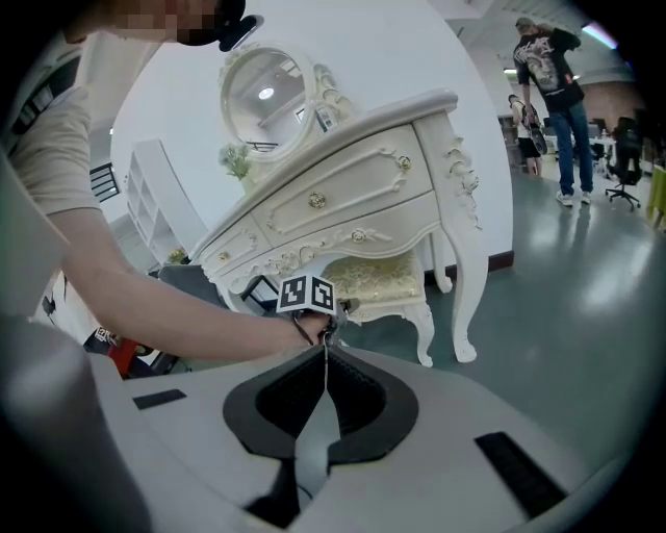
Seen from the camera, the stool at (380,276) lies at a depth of 0.400 meters.
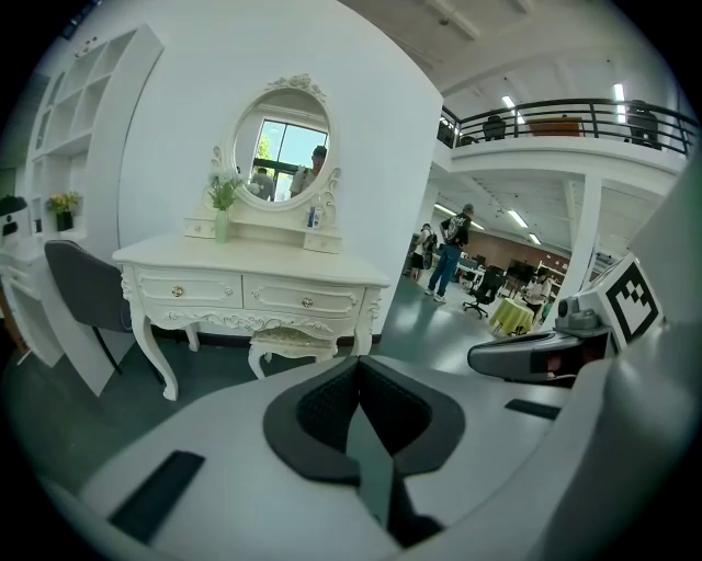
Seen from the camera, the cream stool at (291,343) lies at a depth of 0.654 meters.
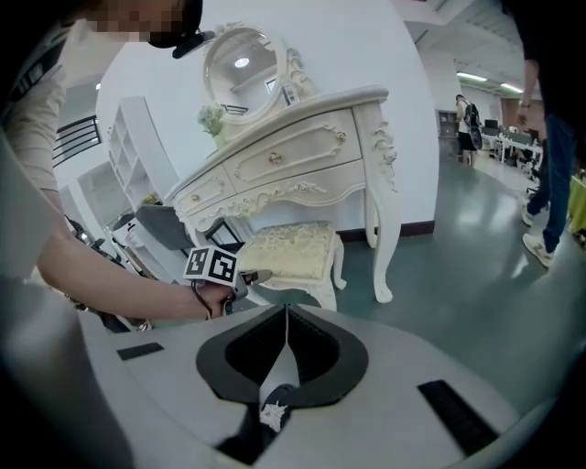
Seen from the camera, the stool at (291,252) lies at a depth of 0.404 meters.
